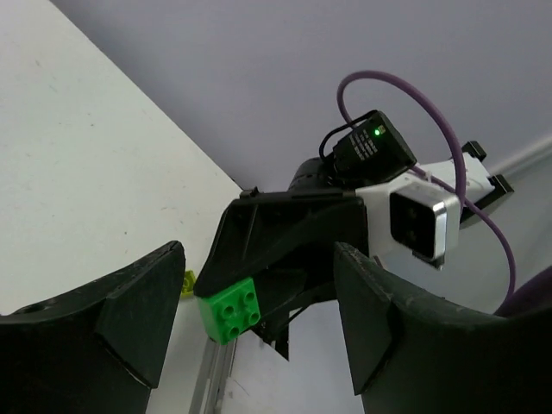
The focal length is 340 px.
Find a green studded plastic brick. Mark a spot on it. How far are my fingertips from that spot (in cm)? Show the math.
Where the fingertips would meet: pixel (257, 248), depth ≈ 14.9 cm
Green studded plastic brick: pixel (228, 312), depth ≈ 20.4 cm
Ahead = object depth - fingertip depth = 20.4 - 14.9 = 5.5 cm
Right of the fingertips ≈ -1.9 cm
Down from the fingertips ≈ 4.5 cm
Distance = √(ahead² + right² + down²) = √(5.5² + (-1.9)² + 4.5²) = 7.4 cm
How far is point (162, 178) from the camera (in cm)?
56.8
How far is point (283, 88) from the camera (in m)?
0.707
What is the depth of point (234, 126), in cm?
75.6
